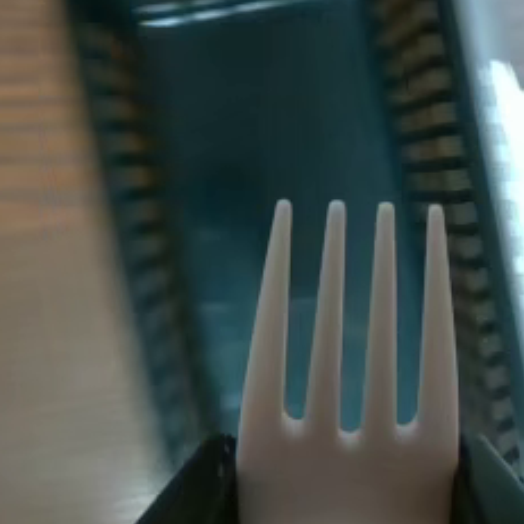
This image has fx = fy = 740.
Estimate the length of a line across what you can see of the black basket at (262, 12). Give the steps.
Real span ≈ 12.2 cm
Edges: (117, 237), (482, 163)
Apparent span = √((482 - 117)² + (237 - 163)²) = 372 px
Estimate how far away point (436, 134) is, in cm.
27.4
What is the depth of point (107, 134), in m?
0.235
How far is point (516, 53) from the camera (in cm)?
33.5
